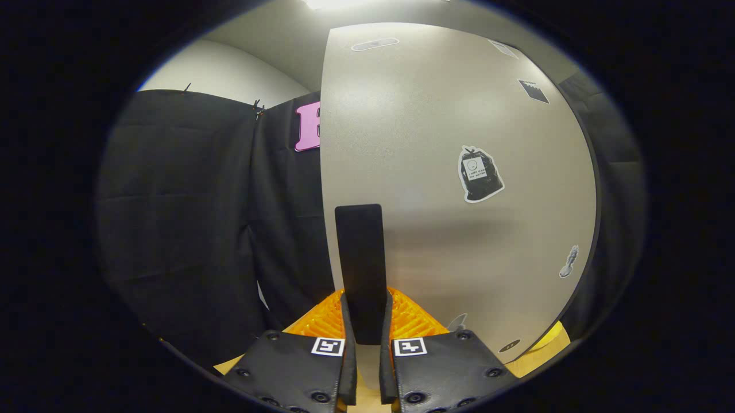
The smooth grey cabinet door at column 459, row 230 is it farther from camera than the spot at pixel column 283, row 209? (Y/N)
N.
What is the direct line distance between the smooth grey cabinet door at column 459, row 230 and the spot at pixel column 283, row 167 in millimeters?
891 mm.
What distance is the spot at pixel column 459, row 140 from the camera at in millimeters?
147 mm.
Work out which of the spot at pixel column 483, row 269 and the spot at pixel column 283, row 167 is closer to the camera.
The spot at pixel column 483, row 269.
